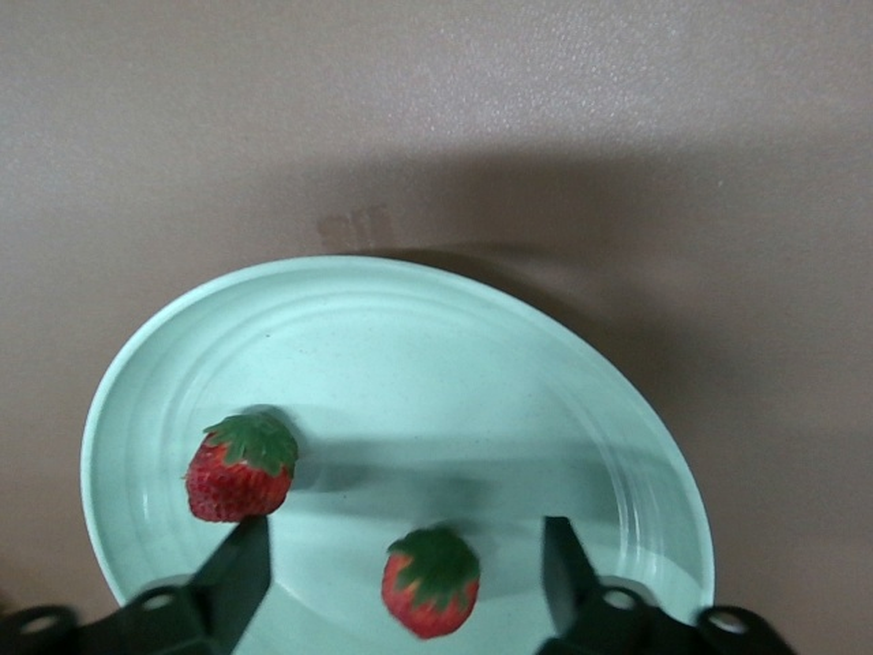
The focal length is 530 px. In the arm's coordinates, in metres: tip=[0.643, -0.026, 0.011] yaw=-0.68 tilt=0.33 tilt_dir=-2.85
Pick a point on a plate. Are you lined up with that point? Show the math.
Plate: pixel (573, 411)
Spot straight below the gripper: (407, 533)
Error right in the image: about 0.048 m
Error up in the image: about 0.043 m
Image right, in the arm's axes = (cos(yaw), sin(yaw)) = (cos(-0.68), sin(-0.68)) = (0.778, -0.629)
Image up, in the arm's axes = (-sin(yaw), cos(yaw)) = (0.629, 0.778)
Move = error right * image right + error up * image up = 0.048 * (0.778, -0.629) + 0.043 * (0.629, 0.778) = (0.064, 0.003) m
Target = tip + move = (0.643, -0.026) + (0.064, 0.003) = (0.707, -0.023) m
Distance to move = sqrt(0.064^2 + 0.003^2) = 0.064 m
Lined up (within 0.02 m)? 0.064 >= 0.02, so no
